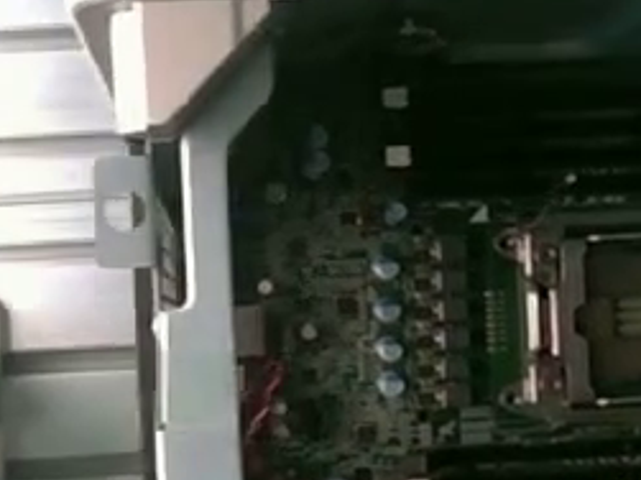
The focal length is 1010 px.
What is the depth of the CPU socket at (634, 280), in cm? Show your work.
True size ≈ 6.9 cm
Endpoints: (632, 211), (640, 405)
Size in pixels = √((640 - 632)² + (405 - 211)²) = 194 px
Distance = focal length · true size / size in pixels = 1010 · 6.9 / 194 = 35.9 cm
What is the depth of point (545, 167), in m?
0.357
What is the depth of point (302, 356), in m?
0.357
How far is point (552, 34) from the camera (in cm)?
33.6
